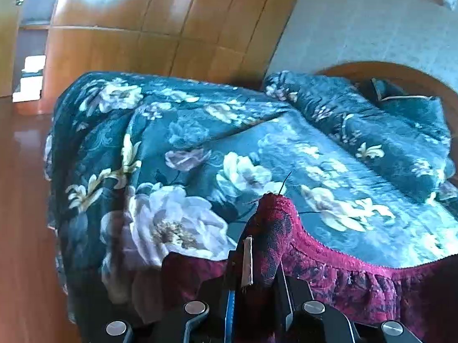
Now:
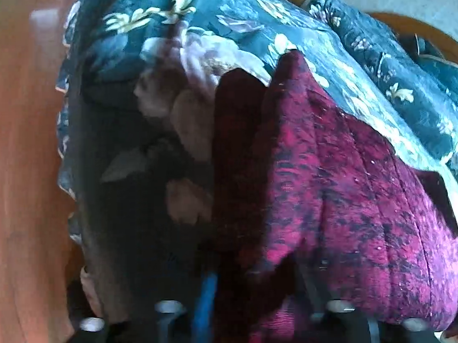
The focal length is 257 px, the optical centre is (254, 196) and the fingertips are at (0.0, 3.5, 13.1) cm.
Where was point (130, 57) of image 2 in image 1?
[92, 241]
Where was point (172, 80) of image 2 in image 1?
[127, 264]
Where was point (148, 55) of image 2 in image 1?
[106, 236]
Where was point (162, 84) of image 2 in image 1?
[120, 269]
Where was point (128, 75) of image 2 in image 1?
[94, 262]
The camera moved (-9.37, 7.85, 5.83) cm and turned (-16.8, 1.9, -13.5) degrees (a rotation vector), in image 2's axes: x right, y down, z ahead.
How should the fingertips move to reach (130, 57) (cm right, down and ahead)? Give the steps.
Same point in image 1: (92, 241)
Lens distortion: too large to triangulate
Depth by eye ~ 24.0 cm
Right of the camera ~ -14.4 cm
Down from the camera ~ -16.0 cm
From the fingertips = (right, down, depth) - fingertips = (-14.4, -16.0, 24.0) - (0.0, 3.5, 13.1) = (-14.4, -19.5, 10.9) cm
If I closed now, would that point be between the fingertips? no
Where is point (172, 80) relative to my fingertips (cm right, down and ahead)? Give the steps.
Same point in image 1: (127, 264)
Lens distortion: too large to triangulate
Depth by eye ~ 24.1 cm
Right of the camera ~ -8.6 cm
Down from the camera ~ -12.2 cm
From the fingertips = (right, down, depth) - fingertips = (-8.6, -12.2, 24.1) - (0.0, 3.5, 13.1) = (-8.6, -15.7, 11.0) cm
If I closed now, would that point be between the fingertips? no
